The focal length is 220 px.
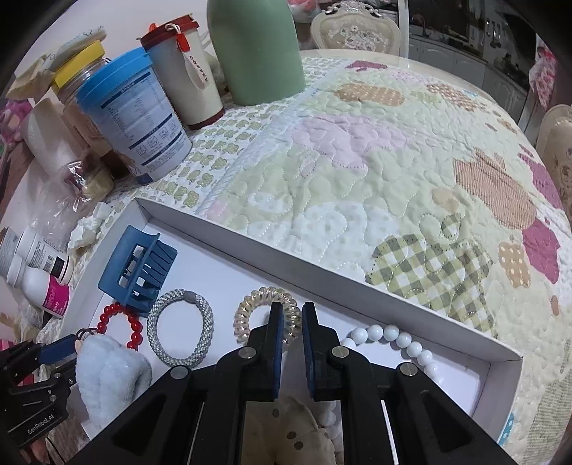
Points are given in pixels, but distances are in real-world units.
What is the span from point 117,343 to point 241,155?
0.216 m

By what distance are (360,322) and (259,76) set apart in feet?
1.112

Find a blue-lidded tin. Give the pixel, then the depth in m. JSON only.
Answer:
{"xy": [132, 122], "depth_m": 0.167}

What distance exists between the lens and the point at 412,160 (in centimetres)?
17.9

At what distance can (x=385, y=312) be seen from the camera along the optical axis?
0.357ft

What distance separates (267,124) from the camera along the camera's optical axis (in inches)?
9.75

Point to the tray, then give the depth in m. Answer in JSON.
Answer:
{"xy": [321, 272], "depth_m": 0.113}

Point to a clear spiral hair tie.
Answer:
(250, 309)

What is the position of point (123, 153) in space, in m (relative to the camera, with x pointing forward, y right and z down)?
(0.195, -0.202, -0.122)

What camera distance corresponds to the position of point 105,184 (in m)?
0.235

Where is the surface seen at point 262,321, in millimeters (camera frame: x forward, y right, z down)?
(134, -16, 43)

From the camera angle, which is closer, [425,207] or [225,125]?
[425,207]

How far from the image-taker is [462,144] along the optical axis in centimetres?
18.4

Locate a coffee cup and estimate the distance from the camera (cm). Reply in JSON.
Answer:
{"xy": [186, 79], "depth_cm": 20.2}

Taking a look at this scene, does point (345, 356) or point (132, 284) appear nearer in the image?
point (345, 356)

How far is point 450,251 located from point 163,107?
326 millimetres

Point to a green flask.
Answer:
(256,47)

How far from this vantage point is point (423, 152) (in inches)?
7.21

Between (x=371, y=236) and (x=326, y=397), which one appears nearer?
(x=326, y=397)

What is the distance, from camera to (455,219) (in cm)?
14.3

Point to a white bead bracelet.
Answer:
(390, 334)

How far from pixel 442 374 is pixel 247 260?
0.151 m

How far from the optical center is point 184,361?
123 millimetres
